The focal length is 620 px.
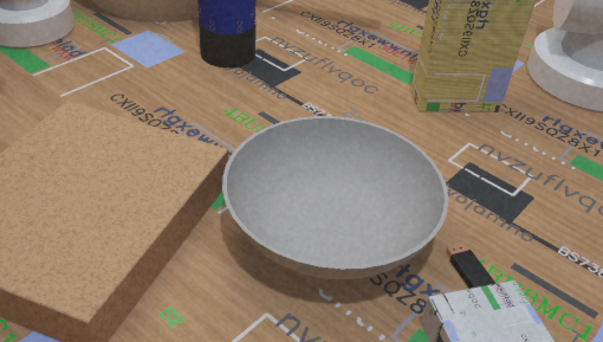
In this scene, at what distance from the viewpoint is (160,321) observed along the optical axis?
0.41 meters

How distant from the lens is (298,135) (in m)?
0.52

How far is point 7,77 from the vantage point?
61.9 cm

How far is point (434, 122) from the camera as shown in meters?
0.61

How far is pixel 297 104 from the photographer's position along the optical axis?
24.18 inches

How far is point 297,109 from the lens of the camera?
60.8cm

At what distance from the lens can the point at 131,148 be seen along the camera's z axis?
0.49m

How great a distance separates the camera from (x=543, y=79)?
0.66 meters

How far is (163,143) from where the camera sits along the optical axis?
0.50 meters
